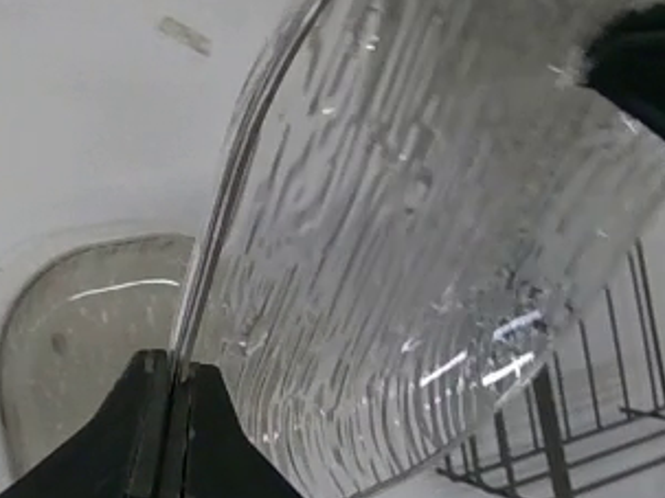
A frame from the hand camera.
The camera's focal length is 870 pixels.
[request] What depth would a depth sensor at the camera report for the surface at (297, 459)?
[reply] 7.5 inches.
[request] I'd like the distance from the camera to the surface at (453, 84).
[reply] 6.7 inches.
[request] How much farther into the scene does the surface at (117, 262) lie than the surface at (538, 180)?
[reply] 7.6 inches.
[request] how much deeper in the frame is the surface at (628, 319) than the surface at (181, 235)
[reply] 8.1 inches.
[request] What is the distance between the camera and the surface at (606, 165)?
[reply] 8.3 inches.
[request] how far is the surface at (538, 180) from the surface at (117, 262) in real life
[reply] 9.6 inches.
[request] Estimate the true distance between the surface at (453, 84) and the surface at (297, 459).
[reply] 3.4 inches.
